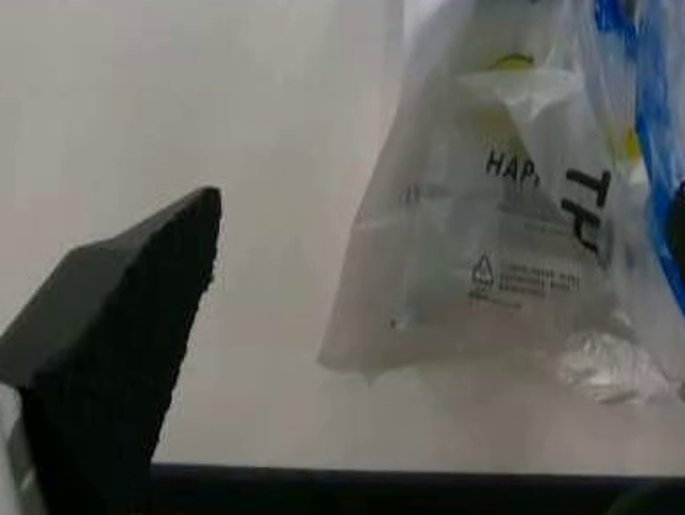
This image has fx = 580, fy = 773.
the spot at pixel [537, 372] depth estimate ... 57.6 centimetres
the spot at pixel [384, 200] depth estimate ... 38.7 centimetres
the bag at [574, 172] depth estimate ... 36.1 centimetres
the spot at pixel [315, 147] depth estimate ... 47.4 centimetres
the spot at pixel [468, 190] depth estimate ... 44.6 centimetres
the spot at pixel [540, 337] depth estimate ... 50.5 centimetres
